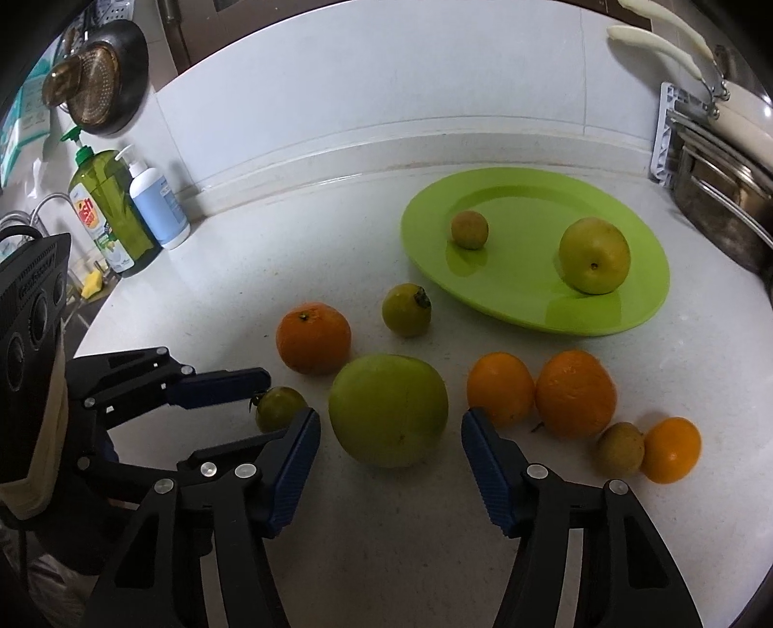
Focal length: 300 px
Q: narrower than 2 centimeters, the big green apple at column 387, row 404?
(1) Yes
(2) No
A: (2) No
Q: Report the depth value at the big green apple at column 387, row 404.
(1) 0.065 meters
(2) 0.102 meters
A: (2) 0.102 meters
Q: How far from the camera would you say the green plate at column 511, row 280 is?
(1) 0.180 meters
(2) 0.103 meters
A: (1) 0.180 meters
